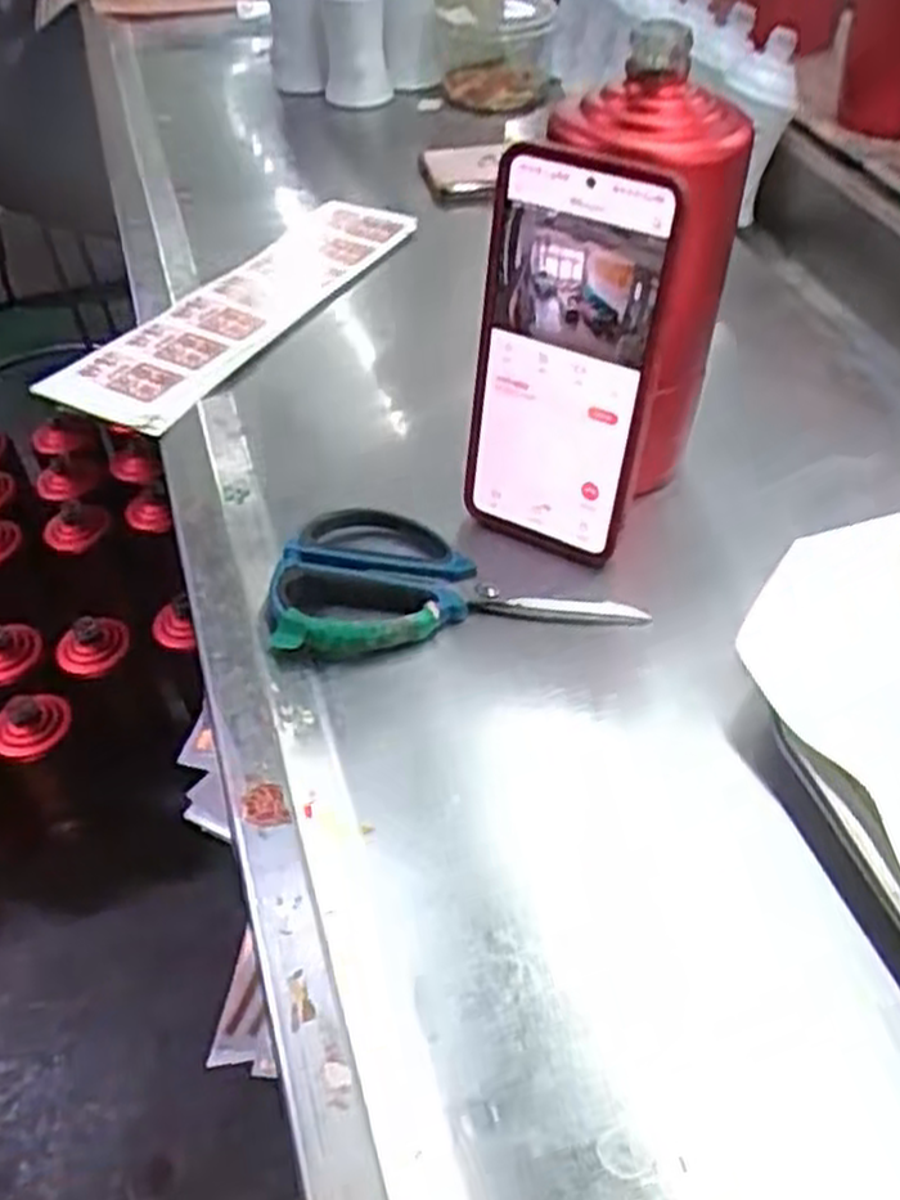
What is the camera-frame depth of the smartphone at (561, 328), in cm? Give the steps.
Edge pixels: (597, 158), (530, 543)
True size across the line of sight ≈ 17.3 cm
Size in the image = √((597 − 530)² + (543 − 158)²) = 391 px
Focal length ≈ 1010 px
Distance = focal length × true size / size in the image = 1010 × 17.3 / 391 = 44.7 cm
